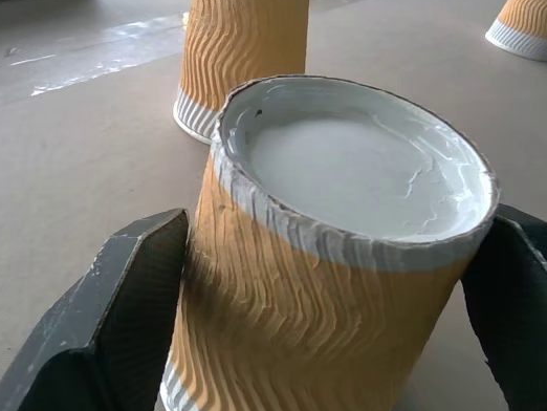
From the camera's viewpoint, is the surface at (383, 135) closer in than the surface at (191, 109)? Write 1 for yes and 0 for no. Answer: 1
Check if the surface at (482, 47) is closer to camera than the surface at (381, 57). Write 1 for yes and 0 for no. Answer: 0
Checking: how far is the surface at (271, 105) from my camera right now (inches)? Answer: Close to 3.9 inches.
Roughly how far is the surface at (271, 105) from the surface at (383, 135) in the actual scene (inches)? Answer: My estimate is 1.1 inches.
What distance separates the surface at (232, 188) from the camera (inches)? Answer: Looks like 2.9 inches.
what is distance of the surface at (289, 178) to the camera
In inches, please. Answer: It's about 3.1 inches away.
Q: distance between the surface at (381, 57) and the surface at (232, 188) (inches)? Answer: ~12.5 inches
